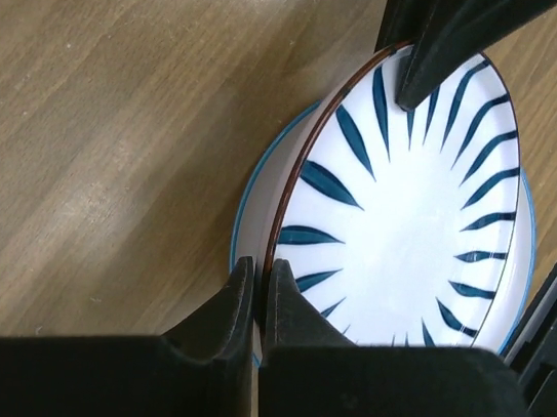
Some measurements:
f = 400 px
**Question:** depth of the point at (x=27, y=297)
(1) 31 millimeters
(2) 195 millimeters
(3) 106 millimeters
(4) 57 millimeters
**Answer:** 2

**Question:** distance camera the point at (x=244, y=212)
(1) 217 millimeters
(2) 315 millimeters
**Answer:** 1

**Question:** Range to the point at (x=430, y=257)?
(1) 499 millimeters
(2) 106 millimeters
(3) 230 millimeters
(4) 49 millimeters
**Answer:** 3

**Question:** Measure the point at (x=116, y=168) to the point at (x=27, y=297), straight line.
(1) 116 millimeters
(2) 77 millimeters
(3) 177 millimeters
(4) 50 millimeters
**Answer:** 2

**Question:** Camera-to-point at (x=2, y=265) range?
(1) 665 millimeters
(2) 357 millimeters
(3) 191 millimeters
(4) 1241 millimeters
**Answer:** 3

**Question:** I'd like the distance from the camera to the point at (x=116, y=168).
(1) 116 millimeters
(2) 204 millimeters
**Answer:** 2

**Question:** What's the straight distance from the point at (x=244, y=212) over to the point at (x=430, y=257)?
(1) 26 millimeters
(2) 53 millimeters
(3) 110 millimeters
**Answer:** 3

